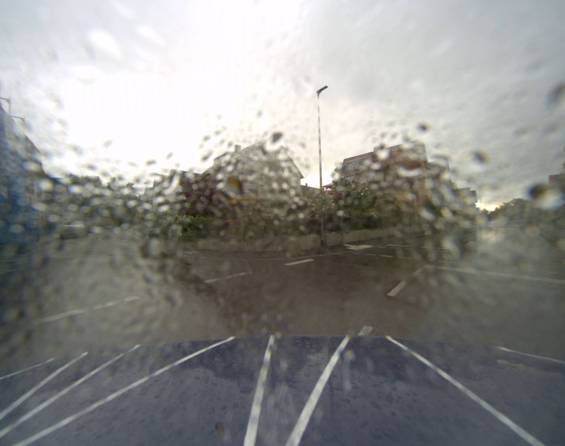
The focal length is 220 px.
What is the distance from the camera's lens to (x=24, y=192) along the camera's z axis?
13.6 meters

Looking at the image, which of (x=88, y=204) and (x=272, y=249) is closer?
(x=272, y=249)

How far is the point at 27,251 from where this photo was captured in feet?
39.8

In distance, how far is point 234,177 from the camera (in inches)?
972

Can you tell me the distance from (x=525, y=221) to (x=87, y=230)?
6783 cm

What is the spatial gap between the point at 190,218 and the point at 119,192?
49.2m

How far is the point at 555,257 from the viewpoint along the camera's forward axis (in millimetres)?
24419

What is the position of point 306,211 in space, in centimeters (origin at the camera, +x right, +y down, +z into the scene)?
(122, -57, 1142)

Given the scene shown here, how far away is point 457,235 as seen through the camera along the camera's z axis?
150 feet

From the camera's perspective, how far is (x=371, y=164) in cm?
2849

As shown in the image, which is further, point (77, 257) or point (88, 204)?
point (88, 204)

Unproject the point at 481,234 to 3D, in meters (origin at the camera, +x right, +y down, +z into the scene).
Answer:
(45.03, 2.62, 53.02)

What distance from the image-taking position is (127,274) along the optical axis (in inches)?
277

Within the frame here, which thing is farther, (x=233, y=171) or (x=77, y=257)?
(x=233, y=171)

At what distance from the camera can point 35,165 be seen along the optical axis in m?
20.1

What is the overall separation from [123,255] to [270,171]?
1715cm

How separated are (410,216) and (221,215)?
1871cm

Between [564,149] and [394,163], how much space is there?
83.2 feet

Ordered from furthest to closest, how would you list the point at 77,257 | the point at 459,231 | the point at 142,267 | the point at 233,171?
the point at 459,231, the point at 233,171, the point at 77,257, the point at 142,267

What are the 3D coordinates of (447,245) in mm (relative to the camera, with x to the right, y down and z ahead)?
(24516, 3281, 34484)

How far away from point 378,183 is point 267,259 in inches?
816

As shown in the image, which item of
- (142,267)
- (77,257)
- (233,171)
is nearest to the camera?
(142,267)

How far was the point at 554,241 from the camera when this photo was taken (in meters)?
14.7
